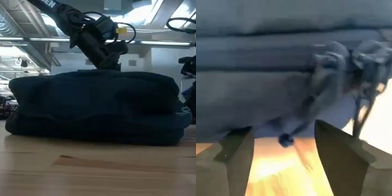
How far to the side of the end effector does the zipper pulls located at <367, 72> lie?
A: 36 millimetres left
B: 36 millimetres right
B

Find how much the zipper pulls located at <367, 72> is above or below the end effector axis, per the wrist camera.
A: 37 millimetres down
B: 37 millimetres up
B

